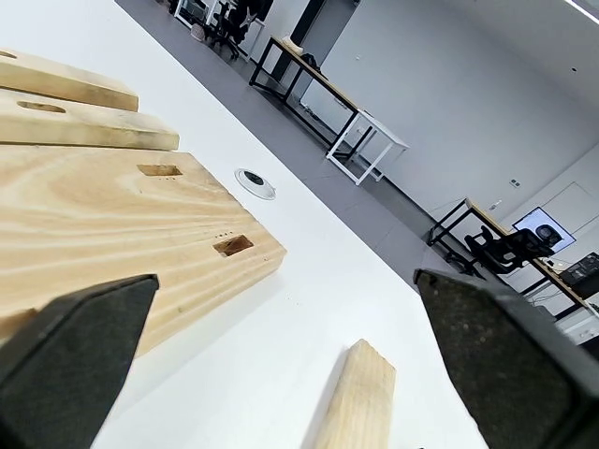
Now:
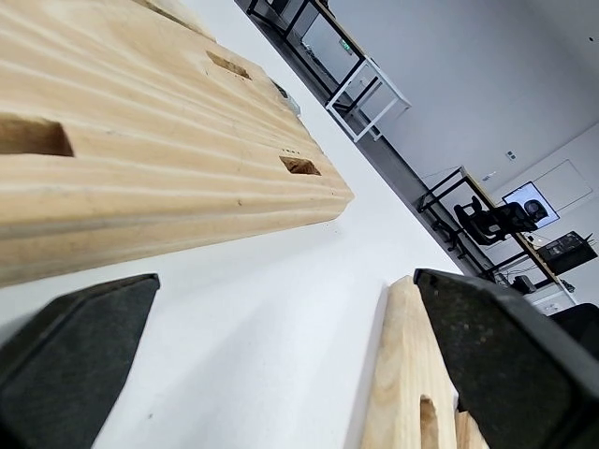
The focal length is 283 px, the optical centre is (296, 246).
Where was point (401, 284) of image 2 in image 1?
[355, 348]
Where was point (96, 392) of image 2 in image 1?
on the gripper
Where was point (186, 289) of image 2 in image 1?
[150, 378]
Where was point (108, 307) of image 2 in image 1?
on the gripper
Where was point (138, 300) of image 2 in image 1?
on the gripper
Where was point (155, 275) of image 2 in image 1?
on the gripper
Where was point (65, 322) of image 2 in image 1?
on the gripper
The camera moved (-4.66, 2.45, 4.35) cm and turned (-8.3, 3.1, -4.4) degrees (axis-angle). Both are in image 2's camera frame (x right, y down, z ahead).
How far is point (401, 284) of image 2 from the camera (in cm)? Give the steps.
In image 1: (355, 348)
Lens distortion: small
Without the rotation = (355, 348) rotated by (8.3, -3.1, 4.4) degrees = (331, 306)
Parallax in x = 331 − 401 = -70 px
Pixels from centre = 331 − 296 = 35 px
Depth = (focal length × move right − pixels from centre × move ahead) ÷ parallax = (283 × (-4.66) − 35 × 4.35) ÷ (-70) = (-1318.78 − 152.25) ÷ (-70) = -1471.03 ÷ (-70) = 21.0 cm
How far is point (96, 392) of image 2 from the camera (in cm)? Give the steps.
In image 1: it moves with the camera, so can't triangulate
Estimated depth ≈ 6.4 cm
